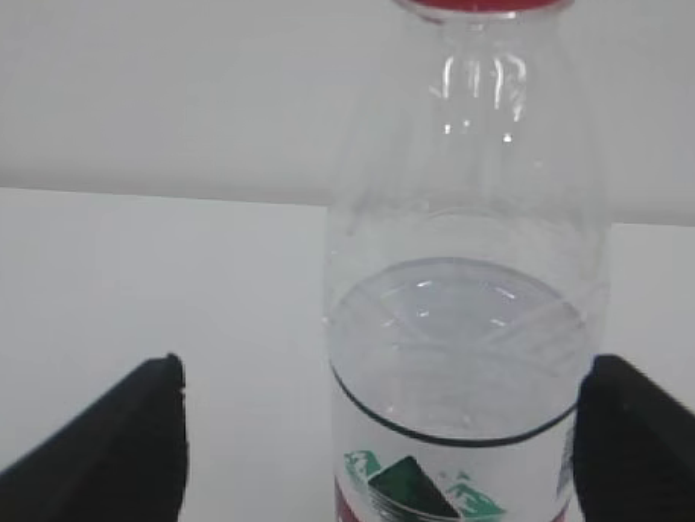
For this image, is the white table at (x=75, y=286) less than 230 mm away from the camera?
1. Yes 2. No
2.

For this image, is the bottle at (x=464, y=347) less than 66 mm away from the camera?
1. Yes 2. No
2.

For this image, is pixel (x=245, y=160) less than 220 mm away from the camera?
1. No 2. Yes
1.

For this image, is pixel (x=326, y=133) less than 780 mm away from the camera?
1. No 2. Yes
2.

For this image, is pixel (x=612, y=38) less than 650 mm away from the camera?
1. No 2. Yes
2.

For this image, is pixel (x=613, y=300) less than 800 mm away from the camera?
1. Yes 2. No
1.

